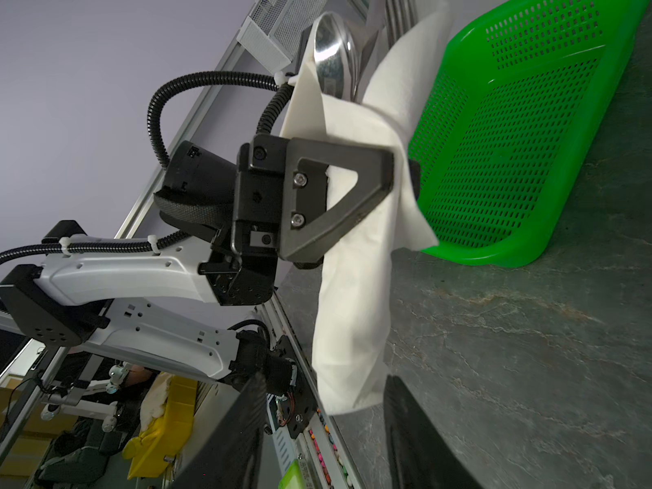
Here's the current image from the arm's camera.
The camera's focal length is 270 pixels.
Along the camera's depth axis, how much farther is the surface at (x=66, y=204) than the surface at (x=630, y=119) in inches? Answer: 11.0 in
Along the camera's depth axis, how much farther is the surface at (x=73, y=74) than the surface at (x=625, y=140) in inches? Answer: 9.2 in
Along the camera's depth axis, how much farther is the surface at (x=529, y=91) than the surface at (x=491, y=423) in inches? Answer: 5.0 in
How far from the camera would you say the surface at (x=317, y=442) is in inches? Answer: 17.3 in
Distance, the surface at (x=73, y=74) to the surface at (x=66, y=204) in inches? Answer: 9.7 in
